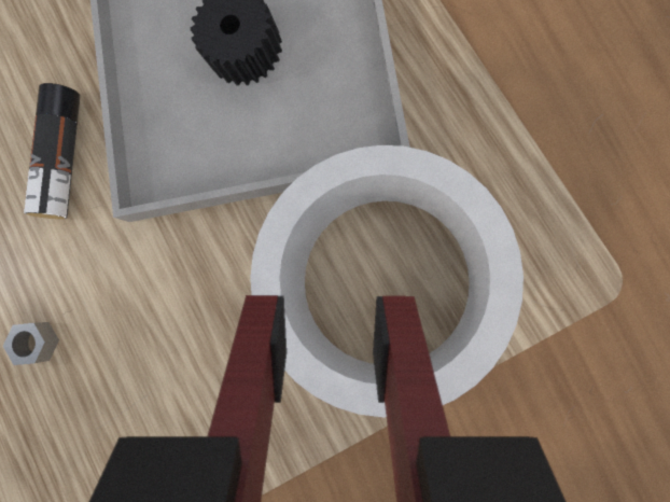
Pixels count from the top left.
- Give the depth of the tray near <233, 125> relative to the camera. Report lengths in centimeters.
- About 23.0 cm.
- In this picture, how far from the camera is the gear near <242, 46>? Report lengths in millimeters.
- Maybe 211 mm.
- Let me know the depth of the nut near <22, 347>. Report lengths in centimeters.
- Looks like 23.2 cm.
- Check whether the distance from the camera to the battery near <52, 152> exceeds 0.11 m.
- yes
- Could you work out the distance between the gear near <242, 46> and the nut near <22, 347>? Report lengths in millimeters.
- That's roughly 182 mm.
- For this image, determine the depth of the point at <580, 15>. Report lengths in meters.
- I'd estimate 0.218 m.
